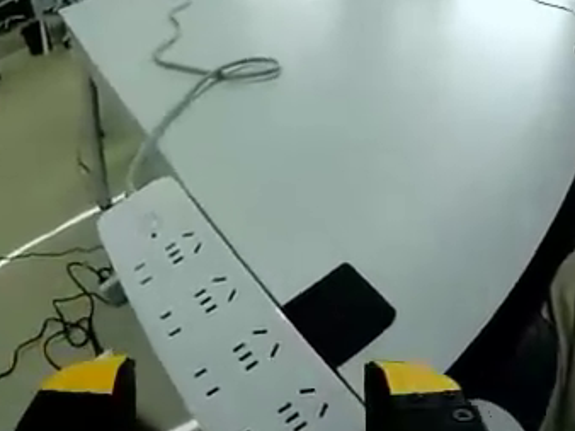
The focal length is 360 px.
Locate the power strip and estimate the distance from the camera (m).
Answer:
(227, 353), 0.179 m

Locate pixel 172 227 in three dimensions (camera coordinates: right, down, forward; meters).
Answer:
(-0.077, 0.008, 0.233)

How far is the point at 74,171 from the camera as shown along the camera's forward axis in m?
1.42

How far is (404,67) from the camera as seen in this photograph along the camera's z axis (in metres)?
0.41

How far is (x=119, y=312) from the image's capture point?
3.215ft

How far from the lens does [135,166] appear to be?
28.7cm

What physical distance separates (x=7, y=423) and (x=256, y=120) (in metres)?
1.15

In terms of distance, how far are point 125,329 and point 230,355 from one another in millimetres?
927

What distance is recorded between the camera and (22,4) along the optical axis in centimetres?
318.6

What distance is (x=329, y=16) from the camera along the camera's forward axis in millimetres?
541

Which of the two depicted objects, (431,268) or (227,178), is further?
(227,178)

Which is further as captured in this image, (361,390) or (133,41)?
(133,41)

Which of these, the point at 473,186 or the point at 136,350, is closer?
the point at 473,186

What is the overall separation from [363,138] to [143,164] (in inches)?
7.84

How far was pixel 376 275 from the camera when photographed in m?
0.22

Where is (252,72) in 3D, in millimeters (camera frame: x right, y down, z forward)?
(-38, -166, 390)

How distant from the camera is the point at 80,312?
3.177 feet

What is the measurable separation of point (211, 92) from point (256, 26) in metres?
0.22
